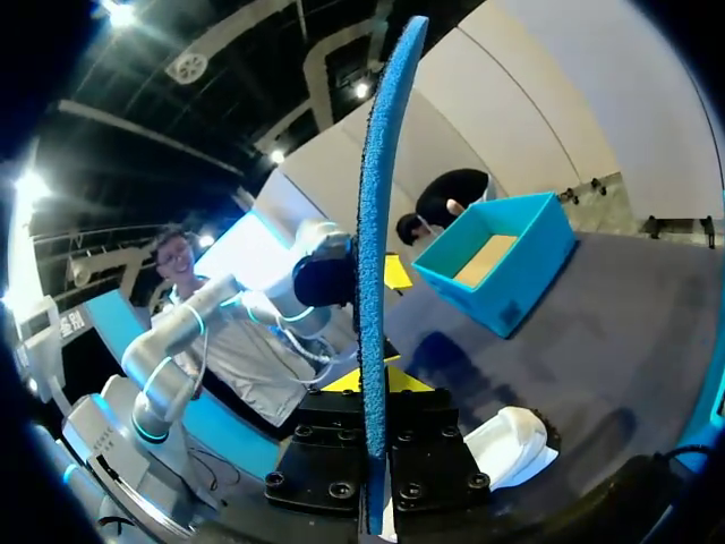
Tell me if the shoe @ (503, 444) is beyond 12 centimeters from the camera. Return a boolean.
True

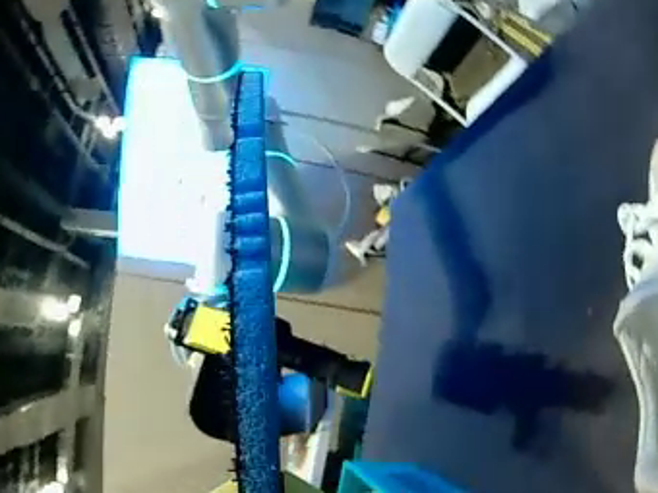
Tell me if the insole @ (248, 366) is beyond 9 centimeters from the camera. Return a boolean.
False

